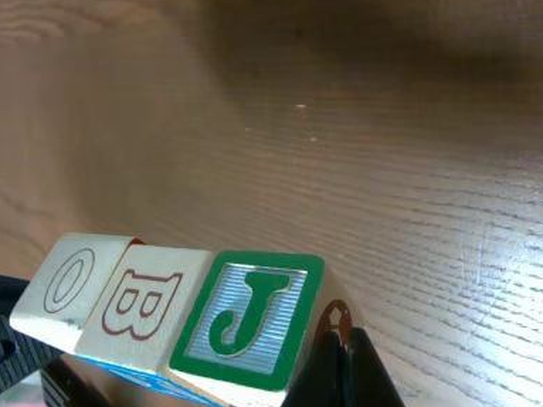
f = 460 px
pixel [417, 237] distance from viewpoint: 18.6 cm.
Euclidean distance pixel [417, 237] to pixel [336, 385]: 12.6 cm.
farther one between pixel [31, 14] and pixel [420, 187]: Pixel [31, 14].
